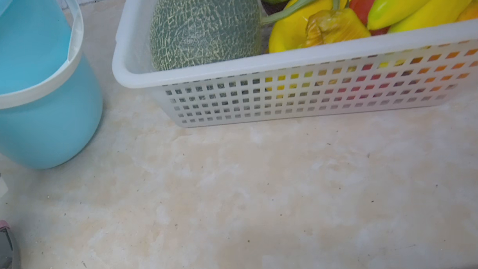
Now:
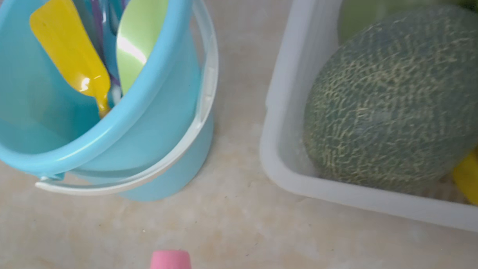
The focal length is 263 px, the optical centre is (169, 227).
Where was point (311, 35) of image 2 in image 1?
[148, 1]
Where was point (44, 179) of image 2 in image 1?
out of view
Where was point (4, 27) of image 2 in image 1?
out of view
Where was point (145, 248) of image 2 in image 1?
[49, 210]
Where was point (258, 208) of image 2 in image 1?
[144, 152]
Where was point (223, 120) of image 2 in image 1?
[113, 97]
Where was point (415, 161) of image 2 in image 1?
[213, 48]
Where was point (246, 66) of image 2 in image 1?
hidden
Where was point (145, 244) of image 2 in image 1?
[49, 207]
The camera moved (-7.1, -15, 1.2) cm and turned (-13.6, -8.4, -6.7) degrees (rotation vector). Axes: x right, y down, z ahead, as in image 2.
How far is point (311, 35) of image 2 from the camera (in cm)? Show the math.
Match in image 1: (148, 1)
Lens distortion: small, but non-square pixels can throw off triangulation
Estimated depth ≈ 21.8 cm
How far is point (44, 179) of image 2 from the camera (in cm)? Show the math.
Match in image 1: out of view, so can't triangulate
Estimated depth ≈ 21.8 cm
